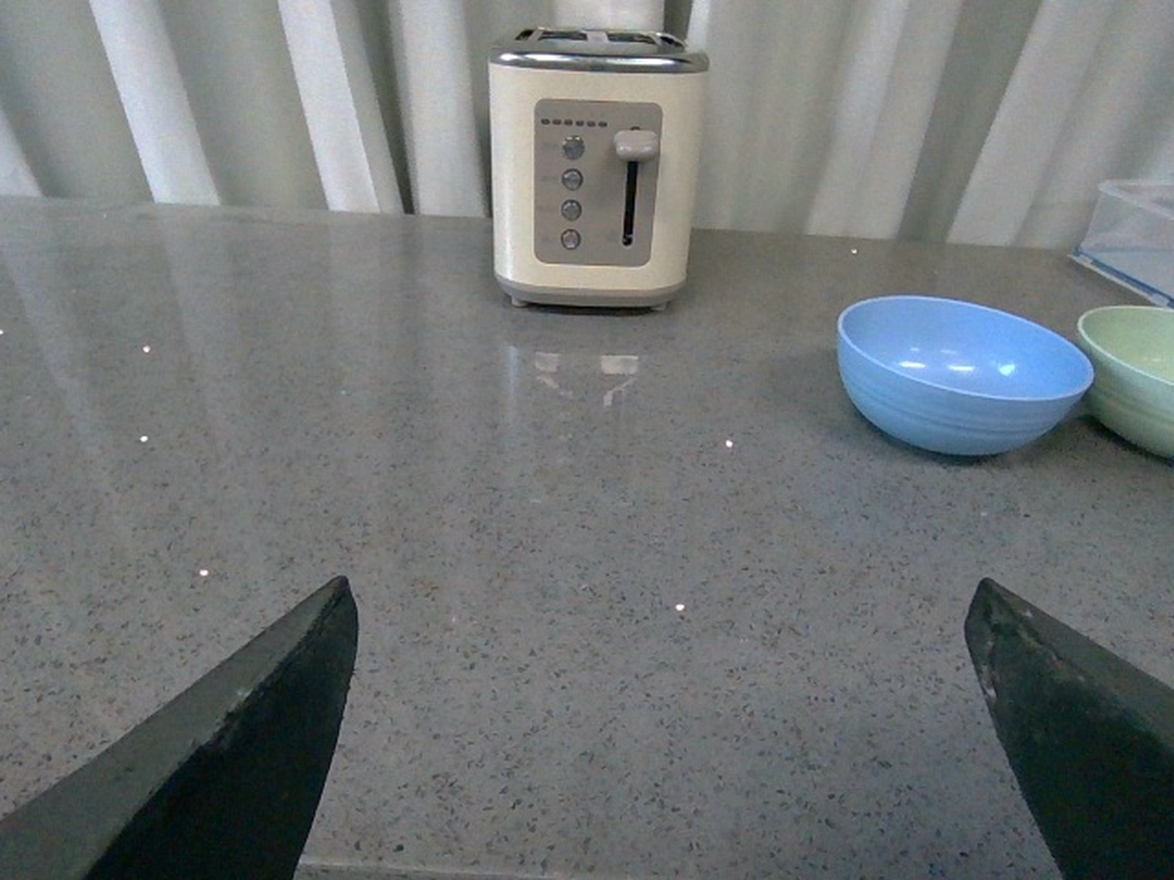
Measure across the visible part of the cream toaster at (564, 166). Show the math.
Actual span: about 14.3 cm
Edge pixels: (492, 166), (697, 166)
Span in the image = 697 - 492 = 205 px
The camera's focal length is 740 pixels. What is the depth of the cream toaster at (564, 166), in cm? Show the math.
Depth = focal length * actual span / span in the image = 740 * 14.3 / 205 = 51.6 cm
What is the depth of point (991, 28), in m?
0.685
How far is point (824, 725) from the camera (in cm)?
26.3
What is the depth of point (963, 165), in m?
0.747
